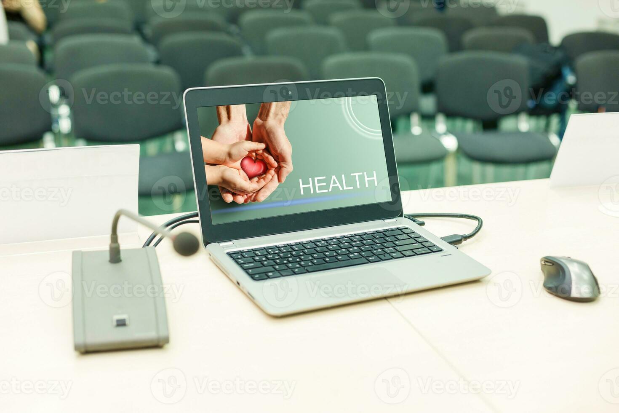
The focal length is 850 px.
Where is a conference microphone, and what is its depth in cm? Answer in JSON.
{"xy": [122, 292], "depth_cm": 103.6}
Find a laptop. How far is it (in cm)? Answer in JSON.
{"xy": [315, 196], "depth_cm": 127.7}
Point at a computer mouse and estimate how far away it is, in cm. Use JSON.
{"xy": [569, 278], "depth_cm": 112.0}
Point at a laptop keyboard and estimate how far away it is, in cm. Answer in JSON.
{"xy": [332, 253], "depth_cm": 119.5}
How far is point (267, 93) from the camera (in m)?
1.263
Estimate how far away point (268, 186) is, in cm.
125.0
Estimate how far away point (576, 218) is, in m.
1.412
